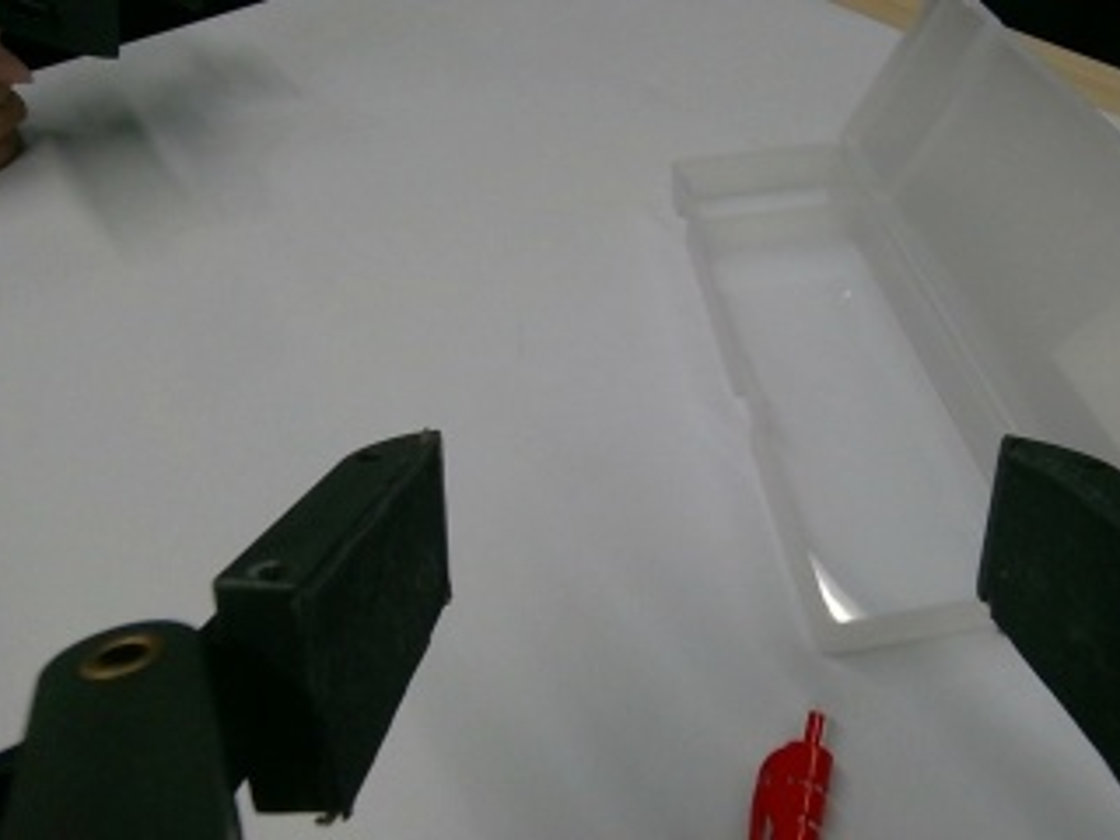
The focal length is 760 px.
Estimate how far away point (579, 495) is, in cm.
23.7
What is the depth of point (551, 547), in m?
0.225
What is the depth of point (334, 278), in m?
0.309
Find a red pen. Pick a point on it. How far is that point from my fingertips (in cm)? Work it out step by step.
Where the fingertips would meet: at (699, 464), depth ≈ 11.2 cm
Red pen: at (785, 778), depth ≈ 17.4 cm
Ahead = object depth − fingertip depth = 17.4 − 11.2 = 6.2 cm
Right of the fingertips ≈ 2.5 cm
Down from the fingertips ≈ 7.6 cm
Total distance = √(ahead² + right² + down²) = √(6.2² + 2.5² + 7.6²) = 10.1 cm
